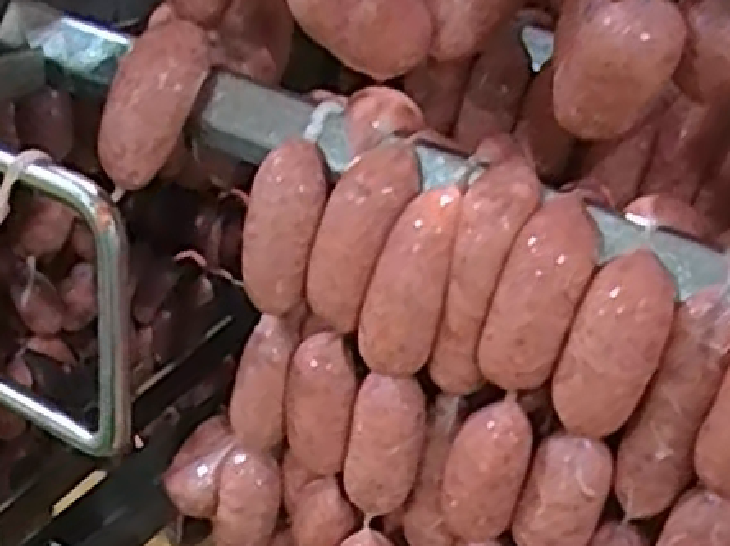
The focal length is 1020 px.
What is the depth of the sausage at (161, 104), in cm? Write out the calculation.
Opposite edges: (189, 22), (115, 186)
Physical size ≈ 7.0 cm
Size in pixels = √((189 − 115)² + (186 − 22)²) = 180 px
Distance from the camera = focal length × physical size ÷ size in pixels = 1020 × 7.0 ÷ 180 = 39.7 cm
